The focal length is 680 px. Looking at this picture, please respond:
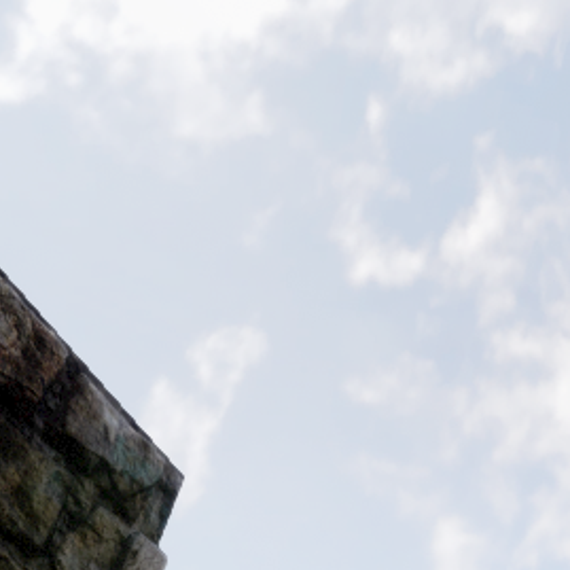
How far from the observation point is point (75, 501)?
2.29 meters

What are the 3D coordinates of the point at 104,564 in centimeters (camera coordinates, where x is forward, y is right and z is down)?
(232, -61, 97)

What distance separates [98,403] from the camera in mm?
2499

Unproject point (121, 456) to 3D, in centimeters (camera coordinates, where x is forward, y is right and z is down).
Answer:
(253, -57, 65)

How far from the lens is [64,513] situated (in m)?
2.23

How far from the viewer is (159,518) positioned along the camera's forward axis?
263cm

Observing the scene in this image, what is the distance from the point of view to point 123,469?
2524 mm

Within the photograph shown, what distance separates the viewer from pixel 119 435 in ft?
8.37

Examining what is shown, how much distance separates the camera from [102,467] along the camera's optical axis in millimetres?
2435

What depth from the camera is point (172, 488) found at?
274 cm

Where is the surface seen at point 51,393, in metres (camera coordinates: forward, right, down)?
(2.33, -0.72, 0.38)

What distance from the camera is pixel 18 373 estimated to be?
2232 millimetres
